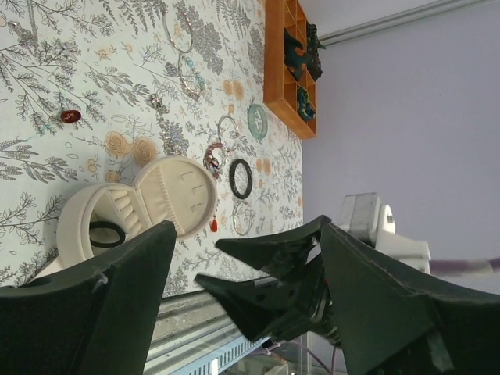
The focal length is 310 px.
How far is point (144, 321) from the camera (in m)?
0.109
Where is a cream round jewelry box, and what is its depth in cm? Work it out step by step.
Pixel: (174, 191)
Opposite edges: (57, 228), (214, 187)
Size in pixels = √((214 − 57)² + (228 − 187)²) = 162 px
Actual size ≈ 17.3 cm
Distance from the camera = focal length × actual size / size in pixels = 310 × 17.3 / 162 = 33.1 cm
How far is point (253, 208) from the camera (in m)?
0.624
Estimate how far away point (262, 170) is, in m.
0.677
